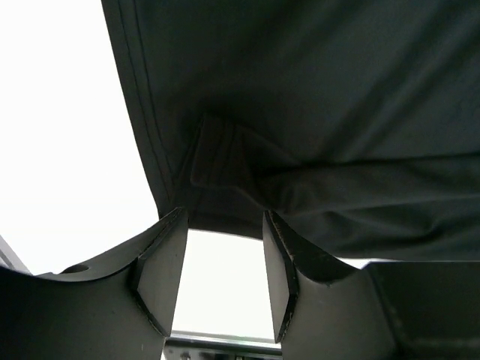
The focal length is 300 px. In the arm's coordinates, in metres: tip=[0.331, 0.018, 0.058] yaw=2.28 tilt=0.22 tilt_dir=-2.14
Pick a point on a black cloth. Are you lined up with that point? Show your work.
Black cloth: pixel (328, 114)
Spot straight below the gripper: (230, 169)
Gap right in the image ≈ 0.054 m
Gap up in the image ≈ 0.035 m
Image right, in the arm's axes = (cos(yaw), sin(yaw)) = (cos(2.28), sin(2.28)) = (-0.651, 0.759)
Image up, in the arm's axes = (-sin(yaw), cos(yaw)) = (-0.759, -0.651)
Move = gap right × image right + gap up × image up = 0.054 × (-0.651, 0.759) + 0.035 × (-0.759, -0.651) = (-0.062, 0.018) m
Target = tip + move = (0.331, 0.018) + (-0.062, 0.018) = (0.269, 0.036) m
Length of the move = √((-0.062)² + 0.018²) = 0.065 m
Lined up (within 0.02 m)? 0.065 ≥ 0.02, so no
